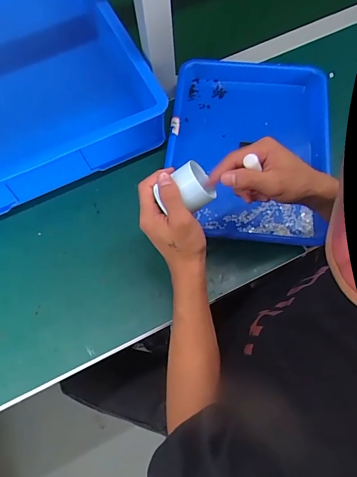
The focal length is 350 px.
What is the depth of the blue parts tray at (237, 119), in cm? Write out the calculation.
Endpoints: (247, 63), (247, 240)
Actual size ≈ 28.8 cm
Size in the image = 240 - 63 = 177 px
Depth = focal length × actual size / size in the image = 350 × 28.8 / 177 = 56.9 cm
